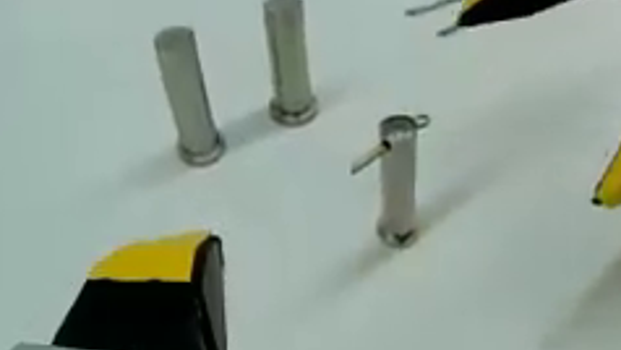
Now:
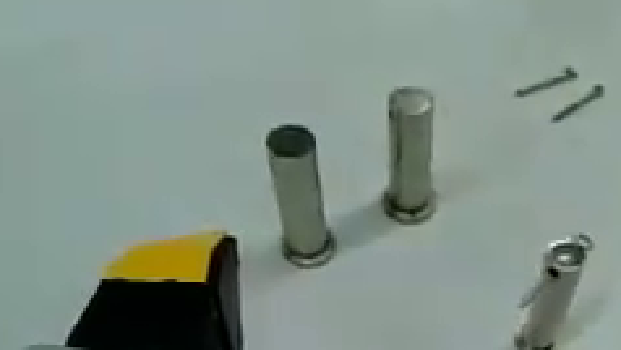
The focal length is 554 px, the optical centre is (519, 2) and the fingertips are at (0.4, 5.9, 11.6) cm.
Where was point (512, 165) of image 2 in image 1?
[395, 74]
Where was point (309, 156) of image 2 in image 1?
[189, 51]
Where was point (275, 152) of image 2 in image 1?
[160, 50]
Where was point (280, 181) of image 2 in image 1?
[168, 80]
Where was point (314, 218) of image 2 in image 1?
[202, 116]
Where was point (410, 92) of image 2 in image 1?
out of view
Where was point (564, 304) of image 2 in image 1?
[409, 181]
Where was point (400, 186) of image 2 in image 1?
[282, 90]
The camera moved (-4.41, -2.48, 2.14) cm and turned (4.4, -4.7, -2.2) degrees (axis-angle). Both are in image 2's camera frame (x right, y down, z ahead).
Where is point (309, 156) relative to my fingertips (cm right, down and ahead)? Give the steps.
Match in image 1: (189, 51)
Lens distortion: too large to triangulate
Estimated depth ≈ 18.9 cm
Right of the camera ≈ -7.8 cm
Down from the camera ≈ 5.7 cm
Offset = (right, down, depth) − fingertips = (-7.8, 5.7, 18.9) − (0.4, 5.9, 11.6) = (-8.2, -0.2, 7.3) cm
Between the fingers? no
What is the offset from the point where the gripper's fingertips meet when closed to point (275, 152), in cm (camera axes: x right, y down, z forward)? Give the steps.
Match in image 1: (160, 50)
Lens distortion: too large to triangulate
Estimated depth ≈ 18.2 cm
Right of the camera ≈ -8.9 cm
Down from the camera ≈ 5.5 cm
Offset = (right, down, depth) − fingertips = (-8.9, 5.5, 18.2) − (0.4, 5.9, 11.6) = (-9.3, -0.4, 6.6) cm
Between the fingers? no
